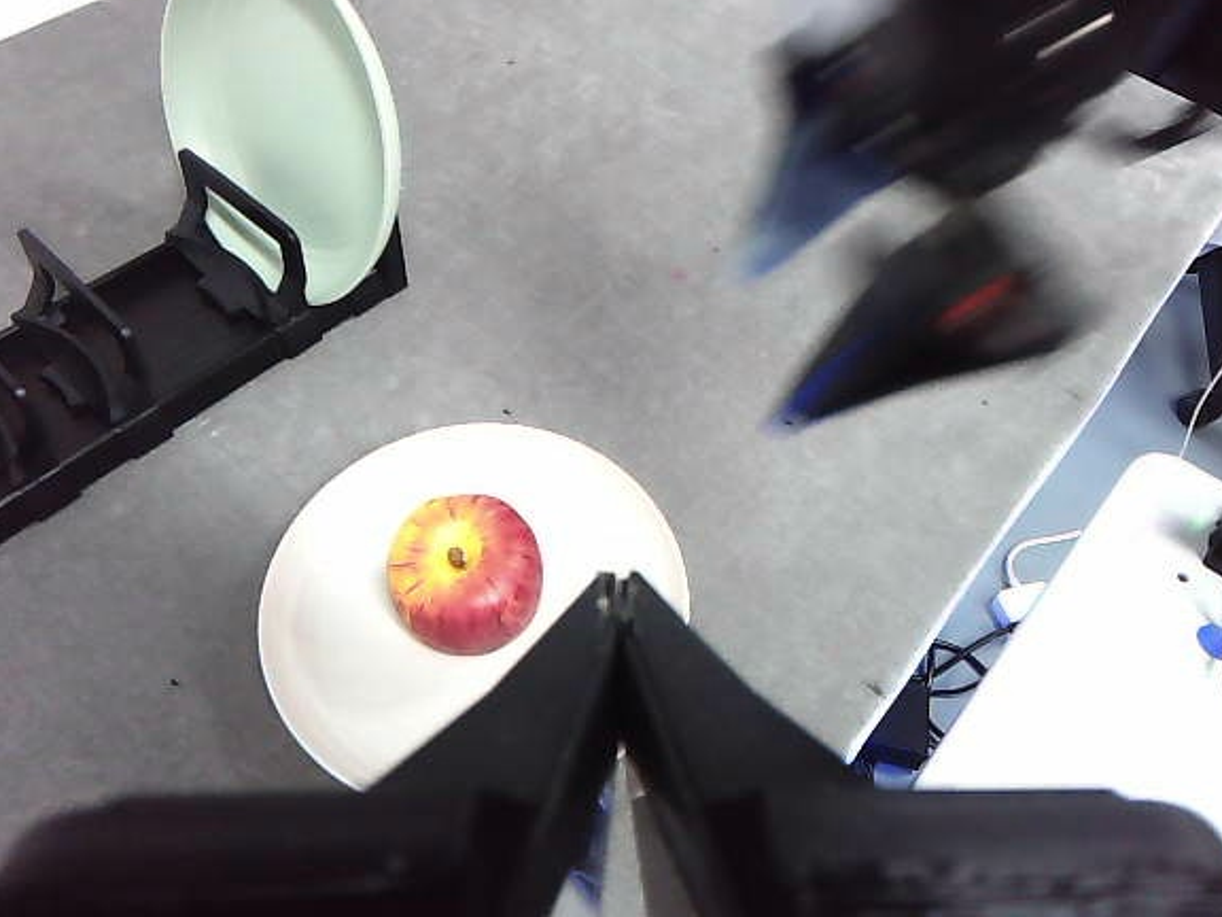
- Before the grasp: does the apple located at (463, 567) fit within a 11 centimeters grip aperture? Return a boolean.
- true
- The apple located at (463, 567) is how far from the plate located at (363, 693), in centimetres?
- approximately 7.2 centimeters
